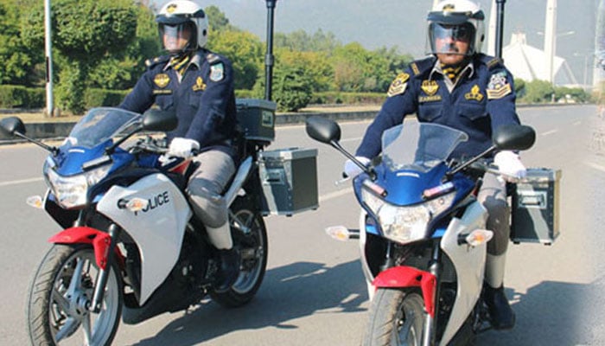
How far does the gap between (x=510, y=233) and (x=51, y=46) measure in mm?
20838

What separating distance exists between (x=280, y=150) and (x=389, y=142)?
73.4 inches

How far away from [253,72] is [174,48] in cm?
5332

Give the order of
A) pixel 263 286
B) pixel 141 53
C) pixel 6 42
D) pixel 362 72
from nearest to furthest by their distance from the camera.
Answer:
pixel 263 286
pixel 6 42
pixel 141 53
pixel 362 72

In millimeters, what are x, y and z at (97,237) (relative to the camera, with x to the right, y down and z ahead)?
(-1039, 326, 4027)

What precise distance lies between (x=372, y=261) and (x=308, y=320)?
149cm

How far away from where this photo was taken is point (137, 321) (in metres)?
4.40

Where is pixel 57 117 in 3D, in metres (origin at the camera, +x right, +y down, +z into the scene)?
(-7.38, -1.68, 23.97)

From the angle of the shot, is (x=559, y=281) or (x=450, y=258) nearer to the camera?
(x=450, y=258)

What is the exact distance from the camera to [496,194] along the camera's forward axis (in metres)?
4.34

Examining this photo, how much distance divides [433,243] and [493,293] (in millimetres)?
954

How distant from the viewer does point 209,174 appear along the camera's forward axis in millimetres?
4898

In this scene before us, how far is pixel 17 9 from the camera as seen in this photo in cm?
3897

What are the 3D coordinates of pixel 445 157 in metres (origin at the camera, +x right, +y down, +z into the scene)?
(0.69, -0.07, 3.85)

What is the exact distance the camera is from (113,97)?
30.7 meters

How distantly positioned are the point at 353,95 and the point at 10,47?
2370 centimetres

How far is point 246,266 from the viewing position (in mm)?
5629

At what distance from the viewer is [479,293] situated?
4.07 metres

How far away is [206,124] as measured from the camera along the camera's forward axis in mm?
4977

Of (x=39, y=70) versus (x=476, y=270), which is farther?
(x=39, y=70)

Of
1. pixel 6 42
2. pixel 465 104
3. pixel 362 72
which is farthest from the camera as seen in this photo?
pixel 362 72

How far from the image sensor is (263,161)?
225 inches

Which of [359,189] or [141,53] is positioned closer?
[359,189]
